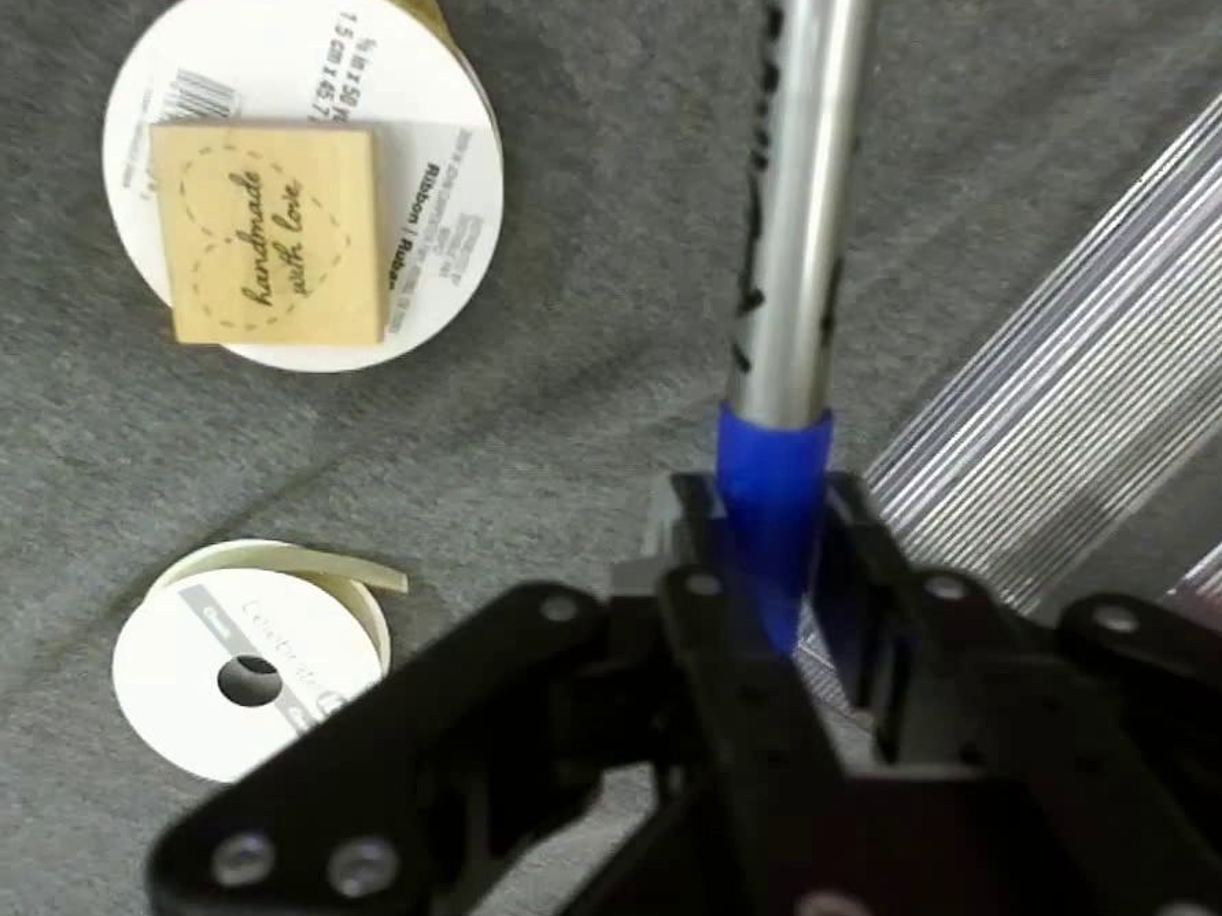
Ignore everything else; how wide is the wooden block? 5.1 cm
the depth at the wooden block? 23.5 cm
The marker or the white spool: which one is nearer the camera? the marker
